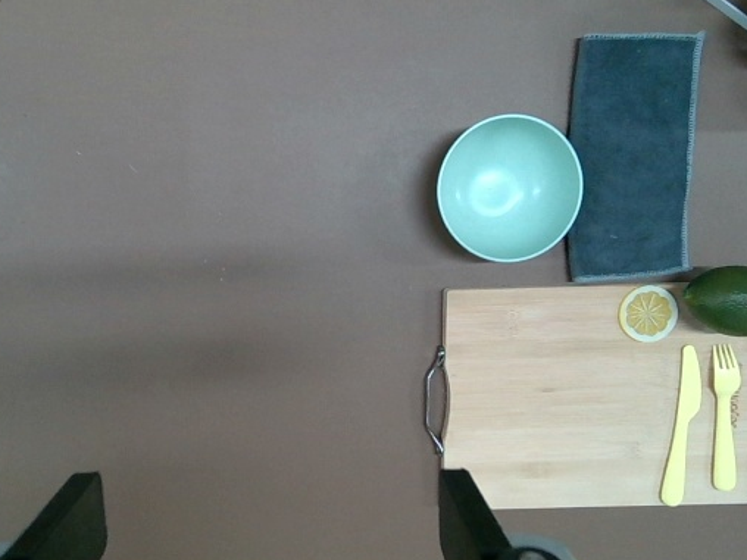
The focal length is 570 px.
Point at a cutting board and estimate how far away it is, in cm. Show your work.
Position in the image: (560, 406)
Edge pixels: (601, 285), (605, 505)
Span in the image = sqrt((605 - 601)^2 + (505 - 285)^2) = 220 px
Actual span: about 23.7 cm
Depth = focal length * actual span / span in the image = 570 * 23.7 / 220 = 61.4 cm
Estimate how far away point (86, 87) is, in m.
0.553
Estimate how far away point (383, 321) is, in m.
0.584
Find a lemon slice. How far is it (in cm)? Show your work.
Position in the image: (649, 315)
Edge pixels: (619, 313), (677, 313)
Span in the image = 677 - 619 = 58 px
Actual span: about 5.8 cm
Depth = focal length * actual span / span in the image = 570 * 5.8 / 58 = 57.0 cm
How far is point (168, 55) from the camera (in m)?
0.549
